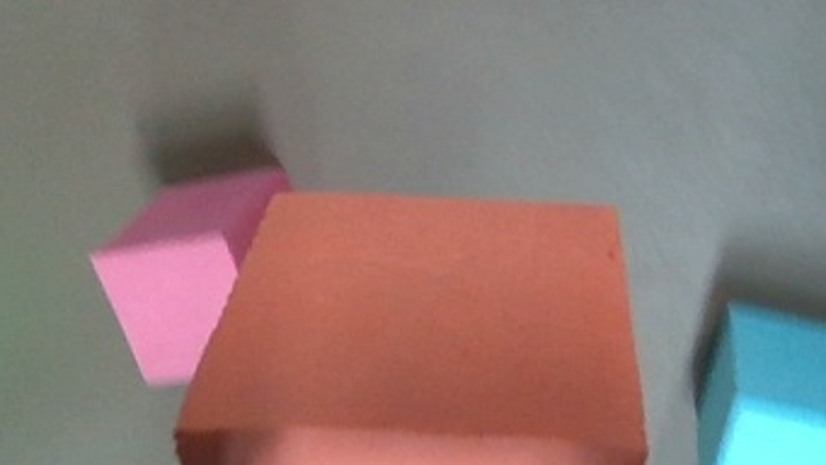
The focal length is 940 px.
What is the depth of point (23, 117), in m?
0.41
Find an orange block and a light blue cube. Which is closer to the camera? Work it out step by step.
Orange block: pixel (413, 434), depth ≈ 11.7 cm
Light blue cube: pixel (805, 451), depth ≈ 32.3 cm
Comparison: 11.7 < 32.3
Closer: orange block
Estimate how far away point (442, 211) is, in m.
0.16
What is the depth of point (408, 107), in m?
0.37
